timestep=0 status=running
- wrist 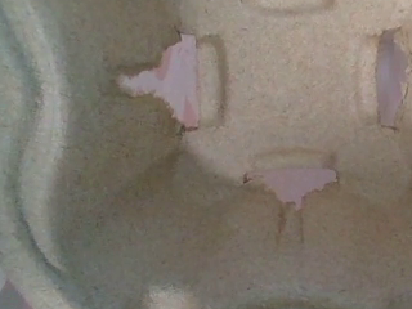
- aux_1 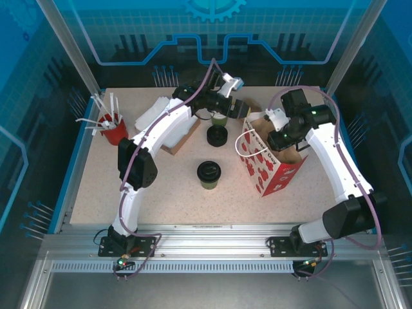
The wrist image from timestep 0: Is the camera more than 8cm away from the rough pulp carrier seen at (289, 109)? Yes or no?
yes
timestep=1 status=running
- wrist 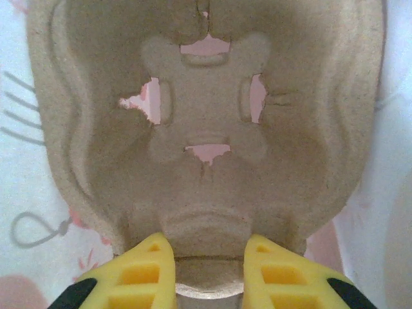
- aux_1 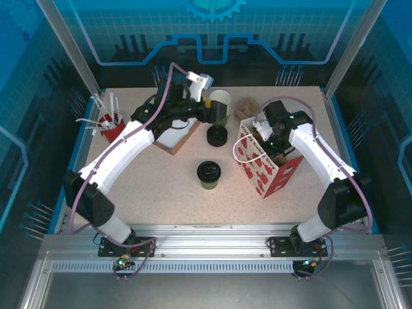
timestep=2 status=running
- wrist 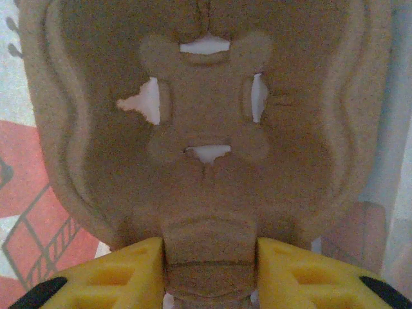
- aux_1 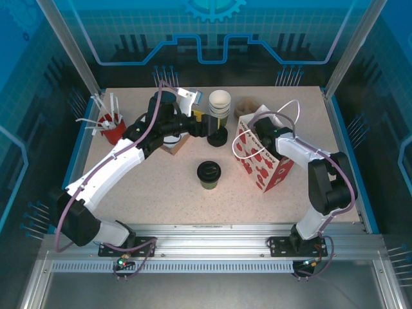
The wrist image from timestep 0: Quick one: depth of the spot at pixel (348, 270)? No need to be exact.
Roughly 9cm from the viewpoint.
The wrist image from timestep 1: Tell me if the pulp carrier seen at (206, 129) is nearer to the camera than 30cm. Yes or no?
yes
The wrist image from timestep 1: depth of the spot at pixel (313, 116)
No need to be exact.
Roughly 8cm.
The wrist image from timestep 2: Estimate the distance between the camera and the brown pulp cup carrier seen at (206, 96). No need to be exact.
About 11cm from the camera.
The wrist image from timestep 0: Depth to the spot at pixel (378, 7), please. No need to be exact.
About 10cm from the camera.
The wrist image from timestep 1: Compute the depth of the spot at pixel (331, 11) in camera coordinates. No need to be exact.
Somewhere near 7cm.
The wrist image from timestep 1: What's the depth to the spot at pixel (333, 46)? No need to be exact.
8cm from the camera.
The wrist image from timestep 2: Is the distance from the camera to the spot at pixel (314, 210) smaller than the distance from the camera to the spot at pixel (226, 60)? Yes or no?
yes
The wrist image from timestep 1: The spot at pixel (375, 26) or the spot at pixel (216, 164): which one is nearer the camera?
Going with the spot at pixel (375, 26).
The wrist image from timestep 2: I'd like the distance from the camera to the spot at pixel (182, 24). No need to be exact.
The depth is 9cm.
